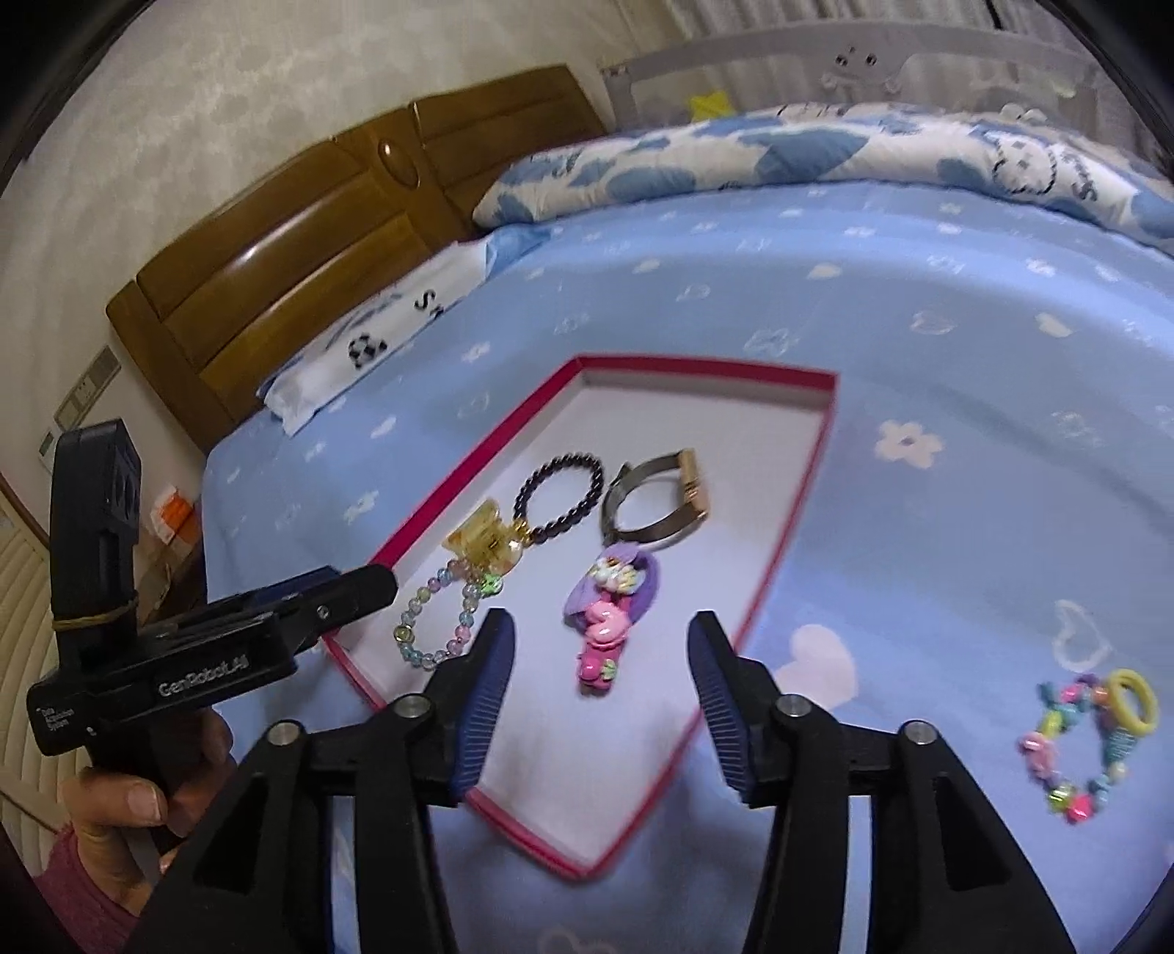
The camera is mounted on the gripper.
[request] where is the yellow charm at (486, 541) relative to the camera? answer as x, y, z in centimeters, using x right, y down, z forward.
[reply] (-6.1, 2.1, 24.9)
